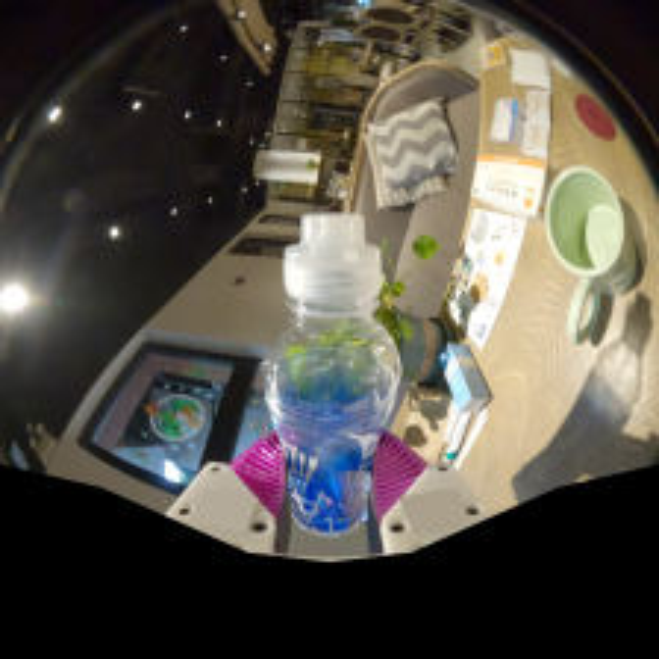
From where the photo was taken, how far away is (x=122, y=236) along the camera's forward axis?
177.8cm

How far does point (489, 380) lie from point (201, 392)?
1.667 metres

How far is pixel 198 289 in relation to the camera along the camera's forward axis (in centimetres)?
250.7

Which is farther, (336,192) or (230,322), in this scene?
(336,192)

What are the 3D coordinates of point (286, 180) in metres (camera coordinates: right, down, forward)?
(-0.891, -2.959, 4.513)

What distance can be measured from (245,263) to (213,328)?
1527mm

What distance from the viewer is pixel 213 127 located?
263.4 cm

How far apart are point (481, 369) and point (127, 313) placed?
278.3cm

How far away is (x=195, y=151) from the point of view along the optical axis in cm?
257.6

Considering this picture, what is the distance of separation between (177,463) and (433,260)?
63.25 inches

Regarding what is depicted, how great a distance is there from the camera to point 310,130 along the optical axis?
4479 mm

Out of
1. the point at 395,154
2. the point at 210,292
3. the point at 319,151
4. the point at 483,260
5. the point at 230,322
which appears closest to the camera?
the point at 483,260

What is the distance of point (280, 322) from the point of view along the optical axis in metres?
2.226

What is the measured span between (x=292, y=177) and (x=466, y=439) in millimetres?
5257

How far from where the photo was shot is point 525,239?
0.850ft

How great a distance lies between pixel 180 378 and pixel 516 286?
1901 millimetres

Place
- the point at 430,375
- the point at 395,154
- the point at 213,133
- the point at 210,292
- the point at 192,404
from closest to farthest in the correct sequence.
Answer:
the point at 430,375, the point at 395,154, the point at 192,404, the point at 210,292, the point at 213,133

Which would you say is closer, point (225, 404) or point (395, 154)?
point (395, 154)

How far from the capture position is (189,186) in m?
2.731

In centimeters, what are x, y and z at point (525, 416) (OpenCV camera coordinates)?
(24.0, 10.9, 23.3)

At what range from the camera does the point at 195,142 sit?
2.502 m

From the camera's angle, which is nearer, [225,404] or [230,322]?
[225,404]

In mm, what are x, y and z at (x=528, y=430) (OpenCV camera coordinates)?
(239, 125, 221)
